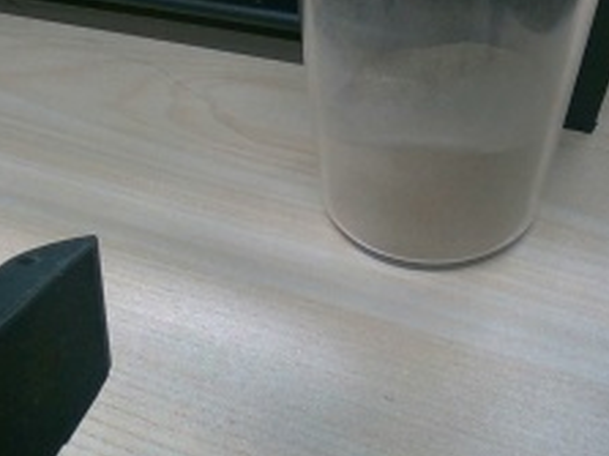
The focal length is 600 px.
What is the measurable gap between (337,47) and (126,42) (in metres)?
0.15

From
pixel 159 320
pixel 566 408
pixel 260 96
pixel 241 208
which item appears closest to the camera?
pixel 566 408

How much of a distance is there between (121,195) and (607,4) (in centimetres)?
16.3

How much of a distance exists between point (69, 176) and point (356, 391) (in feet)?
0.40

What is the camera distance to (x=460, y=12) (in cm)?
12.1

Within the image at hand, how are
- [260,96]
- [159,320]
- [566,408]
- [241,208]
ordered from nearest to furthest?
[566,408], [159,320], [241,208], [260,96]

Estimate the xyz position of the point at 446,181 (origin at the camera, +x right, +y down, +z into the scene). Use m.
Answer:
(0.036, -0.012, 0.149)

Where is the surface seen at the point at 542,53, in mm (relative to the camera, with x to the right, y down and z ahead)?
(54, -40, 131)

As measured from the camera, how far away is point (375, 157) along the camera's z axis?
0.15 metres

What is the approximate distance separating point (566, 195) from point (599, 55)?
0.05m

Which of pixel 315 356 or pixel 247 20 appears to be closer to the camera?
pixel 315 356

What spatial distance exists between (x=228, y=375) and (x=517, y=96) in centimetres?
9.8

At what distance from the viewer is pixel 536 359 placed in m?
0.15

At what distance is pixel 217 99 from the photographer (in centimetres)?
22.6

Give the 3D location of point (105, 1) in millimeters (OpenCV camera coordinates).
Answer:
(-84, -97, 254)

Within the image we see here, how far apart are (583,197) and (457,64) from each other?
0.08m

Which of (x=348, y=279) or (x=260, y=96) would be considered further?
(x=260, y=96)

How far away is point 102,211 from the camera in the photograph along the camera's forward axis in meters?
0.19

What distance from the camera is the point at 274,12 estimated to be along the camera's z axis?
229 mm

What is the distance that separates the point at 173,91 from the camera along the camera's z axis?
0.757 ft

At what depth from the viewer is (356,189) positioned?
0.16 m

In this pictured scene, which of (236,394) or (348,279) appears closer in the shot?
(236,394)

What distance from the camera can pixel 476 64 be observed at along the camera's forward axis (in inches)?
5.05
